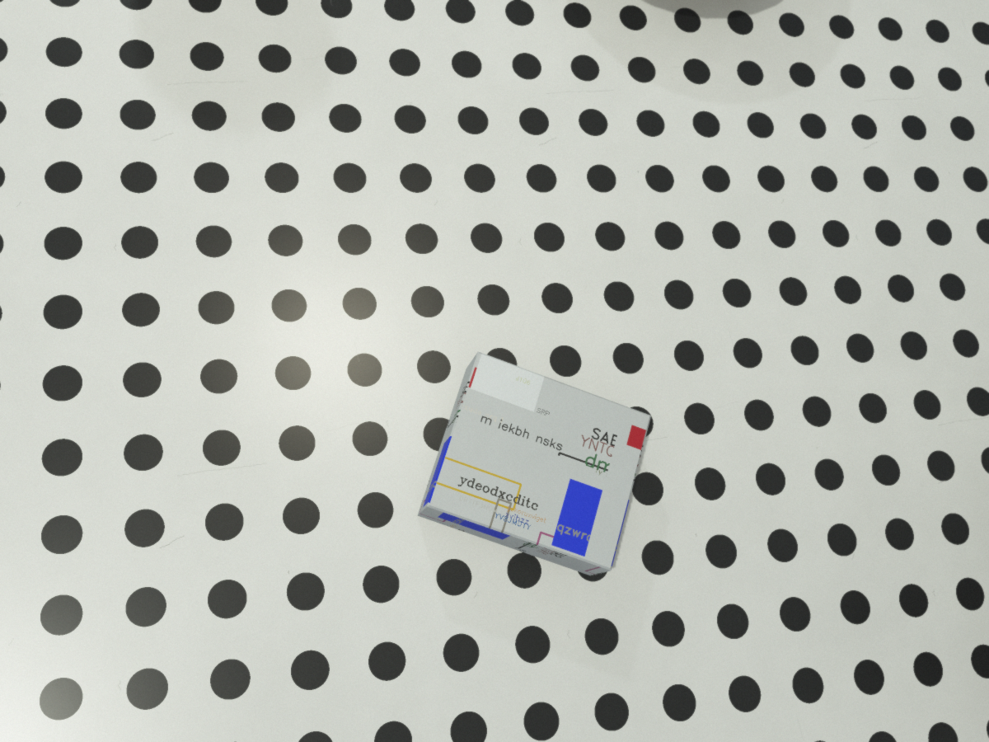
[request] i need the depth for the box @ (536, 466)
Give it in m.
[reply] 0.424 m
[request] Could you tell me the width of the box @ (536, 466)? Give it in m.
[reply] 0.085 m
